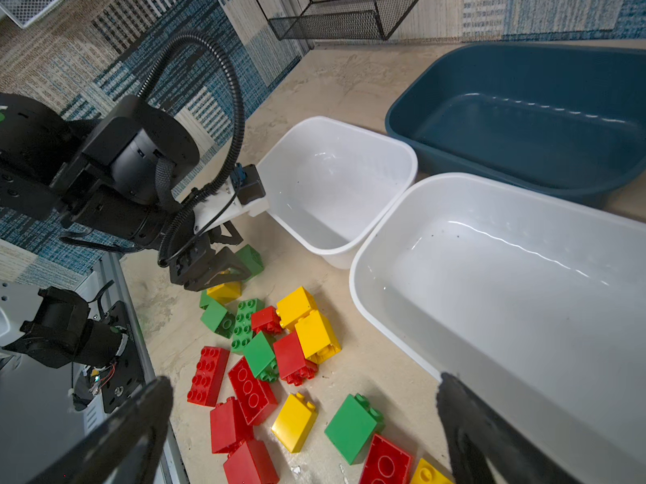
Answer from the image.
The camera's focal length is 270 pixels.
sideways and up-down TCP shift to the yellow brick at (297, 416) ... left by 6 millimeters, down by 189 millimeters
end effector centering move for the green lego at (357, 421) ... right by 47 millimeters, down by 152 millimeters
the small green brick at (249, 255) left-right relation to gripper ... left
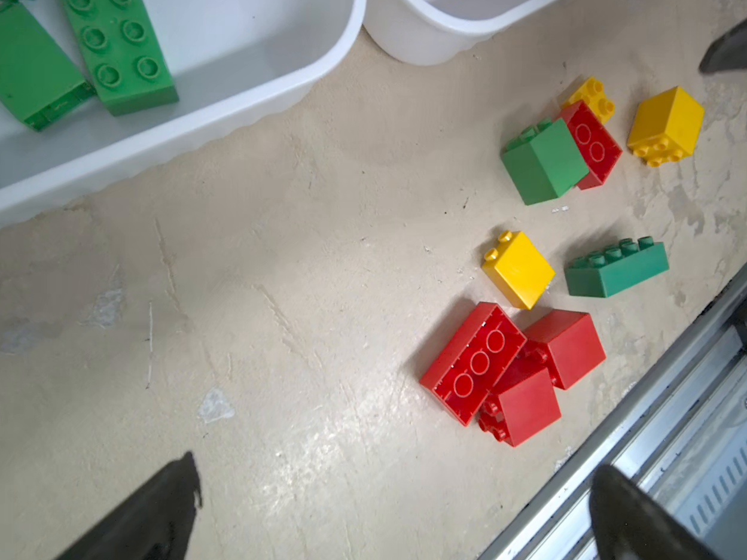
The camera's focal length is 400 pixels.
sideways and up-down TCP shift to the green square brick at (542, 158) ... right by 97 millimeters, up by 26 millimeters
